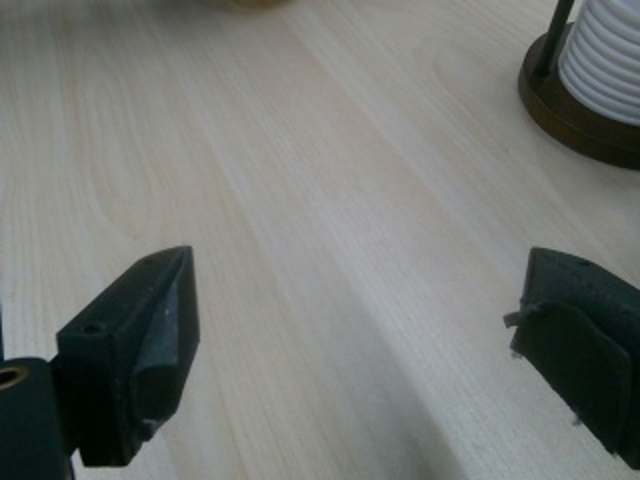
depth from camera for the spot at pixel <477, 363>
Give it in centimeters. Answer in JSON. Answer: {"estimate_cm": 15.6}
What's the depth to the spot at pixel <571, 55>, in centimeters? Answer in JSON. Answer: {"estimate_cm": 20.6}
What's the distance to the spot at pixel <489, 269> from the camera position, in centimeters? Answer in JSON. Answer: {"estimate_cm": 17.7}
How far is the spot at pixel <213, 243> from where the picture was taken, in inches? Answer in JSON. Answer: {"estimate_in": 7.6}
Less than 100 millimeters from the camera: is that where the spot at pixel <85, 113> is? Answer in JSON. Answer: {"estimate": false}
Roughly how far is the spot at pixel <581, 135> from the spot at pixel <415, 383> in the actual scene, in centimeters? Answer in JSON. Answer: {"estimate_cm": 14.1}
